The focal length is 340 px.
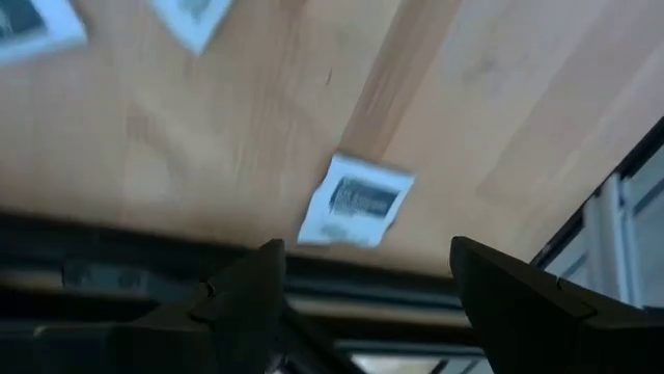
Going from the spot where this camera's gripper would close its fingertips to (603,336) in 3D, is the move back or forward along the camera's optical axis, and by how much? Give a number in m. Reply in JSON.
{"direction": "back", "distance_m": 0.057}

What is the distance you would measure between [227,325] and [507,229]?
217mm

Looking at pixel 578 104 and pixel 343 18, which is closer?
pixel 343 18

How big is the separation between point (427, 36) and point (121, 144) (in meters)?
0.143

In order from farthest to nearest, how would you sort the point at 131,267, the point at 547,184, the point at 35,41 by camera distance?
the point at 547,184, the point at 131,267, the point at 35,41

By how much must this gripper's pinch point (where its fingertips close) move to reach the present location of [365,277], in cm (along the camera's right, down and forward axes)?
(1.0, 3.6, 10.4)

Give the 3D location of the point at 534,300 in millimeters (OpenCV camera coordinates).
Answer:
(41, 22, 68)

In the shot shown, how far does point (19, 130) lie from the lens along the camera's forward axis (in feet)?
0.445

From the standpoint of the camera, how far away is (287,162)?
0.552 feet

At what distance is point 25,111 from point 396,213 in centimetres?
18.0

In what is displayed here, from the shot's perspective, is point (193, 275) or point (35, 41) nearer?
point (35, 41)

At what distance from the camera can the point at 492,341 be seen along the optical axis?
8.4 cm

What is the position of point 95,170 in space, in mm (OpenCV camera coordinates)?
(-109, -9, 151)

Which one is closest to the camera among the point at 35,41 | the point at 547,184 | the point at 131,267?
the point at 35,41

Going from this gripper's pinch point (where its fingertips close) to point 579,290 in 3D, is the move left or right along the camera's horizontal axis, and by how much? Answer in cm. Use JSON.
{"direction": "right", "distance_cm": 4.0}

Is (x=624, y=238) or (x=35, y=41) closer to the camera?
(x=35, y=41)

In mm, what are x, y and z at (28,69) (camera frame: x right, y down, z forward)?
(-114, -45, 124)

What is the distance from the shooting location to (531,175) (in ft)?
0.673

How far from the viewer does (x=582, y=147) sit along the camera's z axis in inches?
7.89

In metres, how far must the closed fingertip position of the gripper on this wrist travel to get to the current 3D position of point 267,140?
0.078

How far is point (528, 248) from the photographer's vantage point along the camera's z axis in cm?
24.7

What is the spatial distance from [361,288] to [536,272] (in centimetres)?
14.3

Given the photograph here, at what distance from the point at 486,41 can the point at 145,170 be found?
16.8 centimetres

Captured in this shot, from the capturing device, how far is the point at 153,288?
16.3 centimetres

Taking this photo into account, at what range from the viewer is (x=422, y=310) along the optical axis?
0.777 feet

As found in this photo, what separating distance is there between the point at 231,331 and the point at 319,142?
112 mm

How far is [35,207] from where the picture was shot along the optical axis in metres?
0.156
